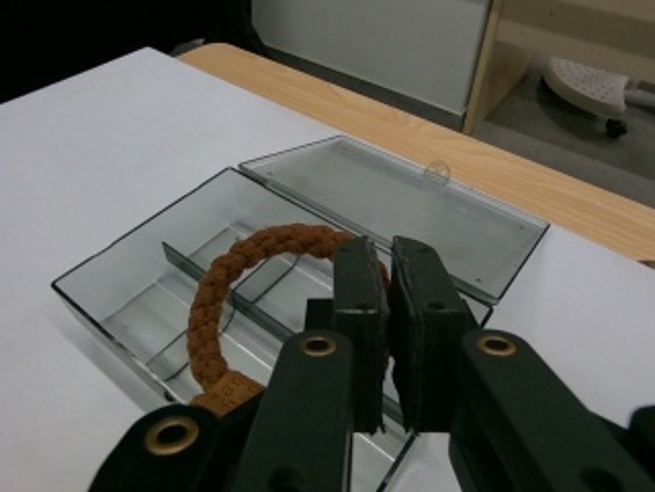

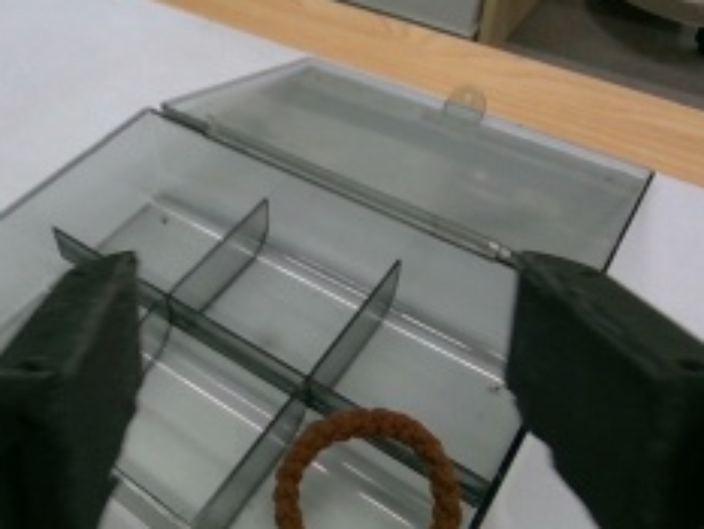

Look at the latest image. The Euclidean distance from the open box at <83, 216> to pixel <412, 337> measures 13.6 centimeters.
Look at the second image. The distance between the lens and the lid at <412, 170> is 30.8 centimeters.
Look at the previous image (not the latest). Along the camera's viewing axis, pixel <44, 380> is 23.5 centimeters out.
